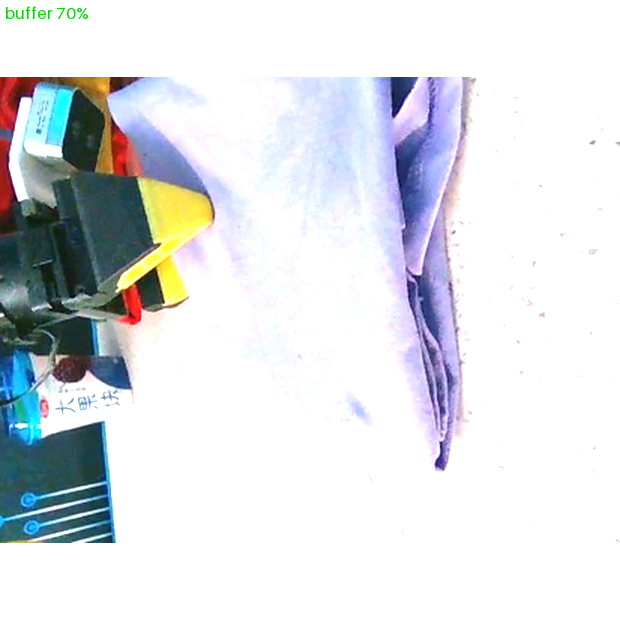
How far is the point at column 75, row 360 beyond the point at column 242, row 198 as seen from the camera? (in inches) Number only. 11.9
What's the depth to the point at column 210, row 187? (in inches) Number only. 12.3
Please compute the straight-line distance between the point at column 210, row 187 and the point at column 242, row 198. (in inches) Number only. 1.0
